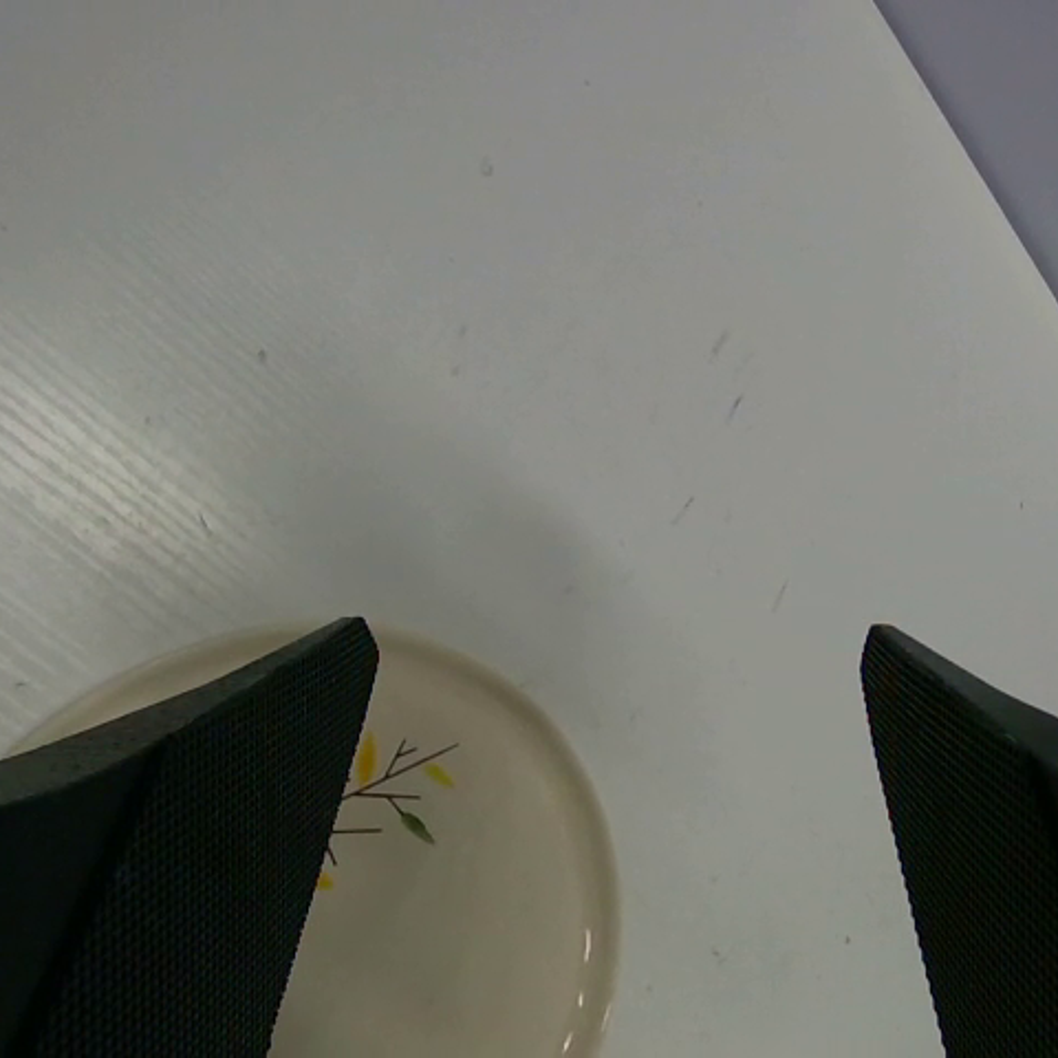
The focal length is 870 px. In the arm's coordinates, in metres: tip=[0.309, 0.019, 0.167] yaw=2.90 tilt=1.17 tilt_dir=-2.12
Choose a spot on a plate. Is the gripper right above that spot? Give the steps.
Plate: at (461, 920)
Spot straight below the gripper: (343, 661)
Gap right in the image ≈ 0.044 m
Gap up in the image ≈ -0.083 m
Image right, in the arm's axes = (cos(yaw), sin(yaw)) = (cos(2.90), sin(2.90)) = (-0.971, 0.239)
Image up, in the arm's axes = (-sin(yaw), cos(yaw)) = (-0.239, -0.971)
Move = gap right · image right + gap up · image up = 0.044 · (-0.971, 0.239) + (-0.083) · (-0.239, -0.971) = (-0.023, 0.091) m
Target = tip + move = (0.309, 0.019) + (-0.023, 0.091) = (0.286, 0.110) m
Distance to move = √((-0.023)² + 0.091²) = 0.094 m
Lined up (within 0.02 m)? 0.094 ≥ 0.02, so no
